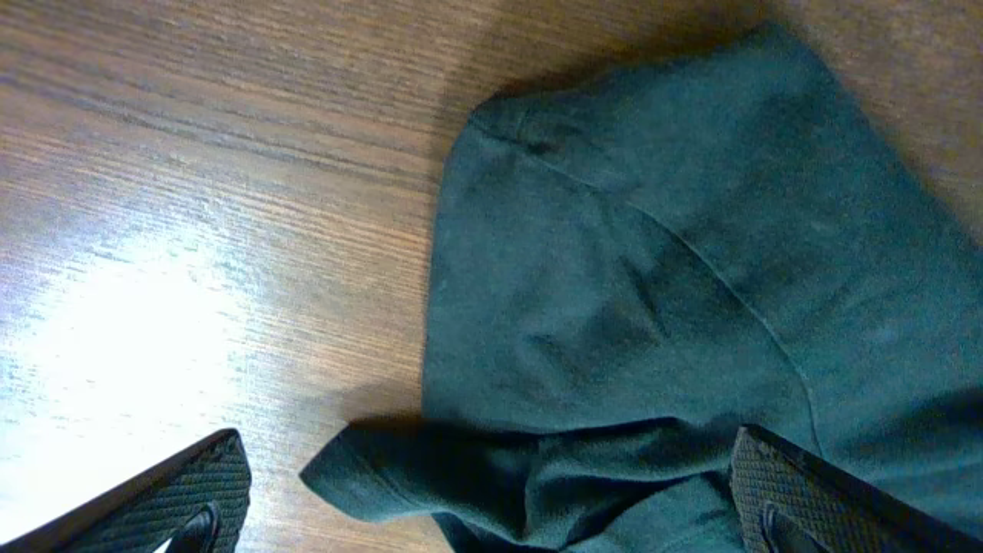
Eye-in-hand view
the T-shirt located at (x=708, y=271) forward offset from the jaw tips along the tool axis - 3.4 inches
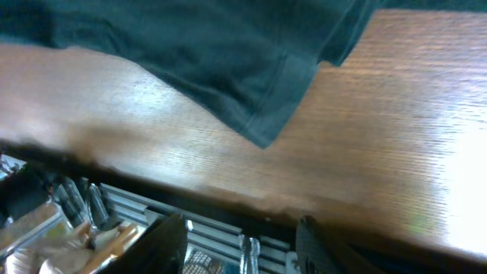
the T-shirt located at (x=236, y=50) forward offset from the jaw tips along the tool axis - 4.4 inches
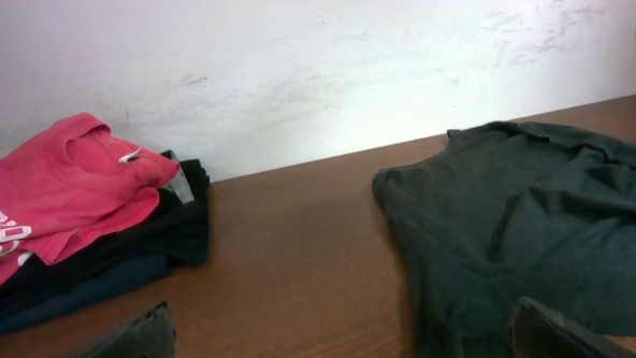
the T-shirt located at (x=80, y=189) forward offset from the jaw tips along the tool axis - 10.3 inches
